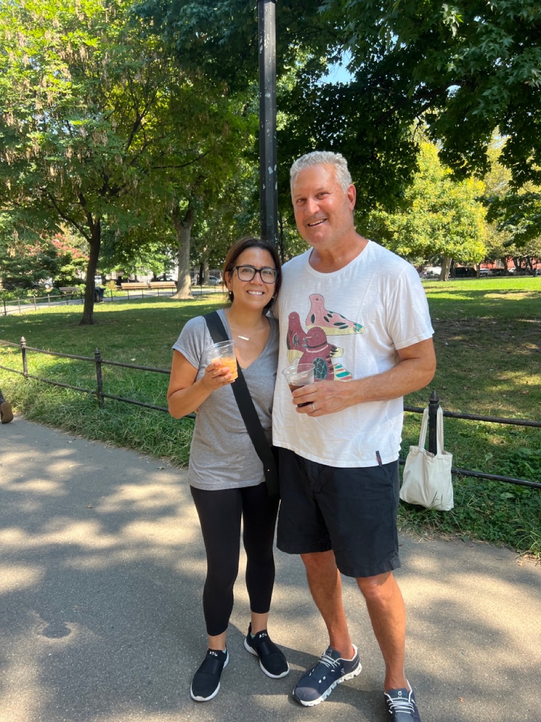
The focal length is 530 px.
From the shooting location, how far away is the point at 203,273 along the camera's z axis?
51844 mm

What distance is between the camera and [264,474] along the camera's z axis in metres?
2.21

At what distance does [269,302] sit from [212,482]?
2.60 ft

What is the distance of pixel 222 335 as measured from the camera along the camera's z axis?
7.07 feet

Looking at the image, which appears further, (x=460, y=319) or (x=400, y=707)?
(x=460, y=319)

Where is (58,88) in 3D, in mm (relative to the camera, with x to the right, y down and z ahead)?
(-4797, -6164, 11930)

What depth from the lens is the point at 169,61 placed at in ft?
43.2

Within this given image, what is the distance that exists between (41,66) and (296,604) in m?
13.9

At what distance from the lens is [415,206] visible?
34.2 meters

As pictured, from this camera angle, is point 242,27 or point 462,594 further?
point 242,27

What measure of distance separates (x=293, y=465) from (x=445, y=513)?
2135 mm

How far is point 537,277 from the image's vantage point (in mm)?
43625

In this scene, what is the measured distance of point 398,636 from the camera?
206 centimetres

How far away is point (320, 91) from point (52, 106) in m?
6.21

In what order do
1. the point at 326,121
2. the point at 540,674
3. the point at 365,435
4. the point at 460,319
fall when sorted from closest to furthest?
the point at 365,435 < the point at 540,674 < the point at 326,121 < the point at 460,319

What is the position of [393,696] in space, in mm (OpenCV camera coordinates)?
(493, 1347, 2115)

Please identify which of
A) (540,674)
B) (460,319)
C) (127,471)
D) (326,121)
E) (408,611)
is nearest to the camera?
(540,674)

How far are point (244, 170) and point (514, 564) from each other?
79.1ft

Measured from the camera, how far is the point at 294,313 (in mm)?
2090

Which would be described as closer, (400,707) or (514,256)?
(400,707)

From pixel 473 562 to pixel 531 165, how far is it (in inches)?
432

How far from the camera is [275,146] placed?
368 centimetres

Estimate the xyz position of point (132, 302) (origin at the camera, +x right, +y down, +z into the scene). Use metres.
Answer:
(-7.69, -3.29, 29.38)
